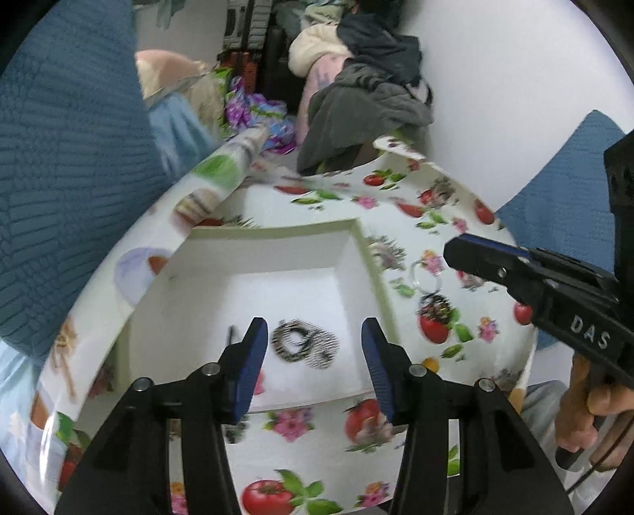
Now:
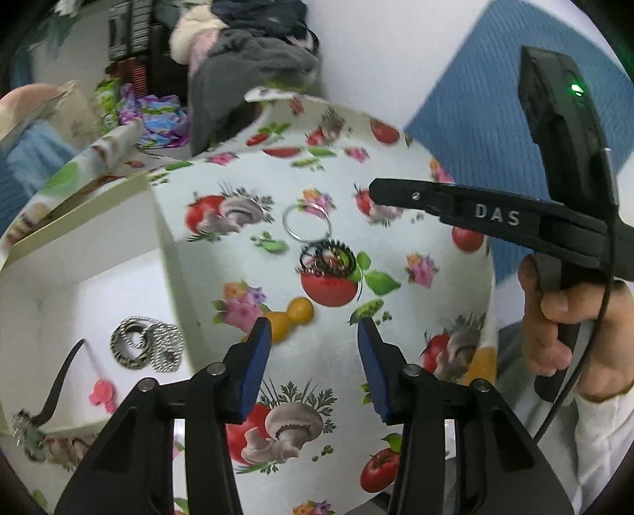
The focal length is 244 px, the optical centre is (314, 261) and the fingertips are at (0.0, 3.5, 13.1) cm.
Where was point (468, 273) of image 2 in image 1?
[517, 339]
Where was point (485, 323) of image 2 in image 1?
[523, 375]
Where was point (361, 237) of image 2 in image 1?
[456, 297]
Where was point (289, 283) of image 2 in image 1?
[411, 320]
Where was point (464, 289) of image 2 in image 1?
[512, 350]
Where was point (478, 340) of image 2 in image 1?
[513, 387]
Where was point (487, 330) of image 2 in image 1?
[523, 379]
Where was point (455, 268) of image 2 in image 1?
[510, 333]
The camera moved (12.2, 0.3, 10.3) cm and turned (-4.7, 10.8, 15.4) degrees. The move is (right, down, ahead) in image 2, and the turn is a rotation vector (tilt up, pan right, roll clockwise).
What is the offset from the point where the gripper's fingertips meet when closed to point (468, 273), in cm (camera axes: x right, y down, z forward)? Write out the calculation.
Match in image 1: (517, 339)
Lens distortion: too large to triangulate
Depth by eye ≈ 28.9 cm
Right of the camera ≈ 21.3 cm
Down from the camera ≈ 1.7 cm
From the fingertips = (right, down, depth) − fingertips = (21.3, 1.7, 28.9) − (0.0, 3.5, 13.1) = (21.3, -1.8, 15.8) cm
Between the fingers? no
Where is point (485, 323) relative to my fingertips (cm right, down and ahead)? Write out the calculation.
Match in image 1: (523, 375)
Lens distortion: too large to triangulate
Depth by eye ≈ 20.5 cm
Right of the camera ≈ 18.1 cm
Down from the camera ≈ 6.6 cm
From the fingertips = (right, down, depth) − fingertips = (18.1, 6.6, 20.5) − (0.0, 3.5, 13.1) = (18.1, 3.1, 7.4) cm
Between the fingers? no
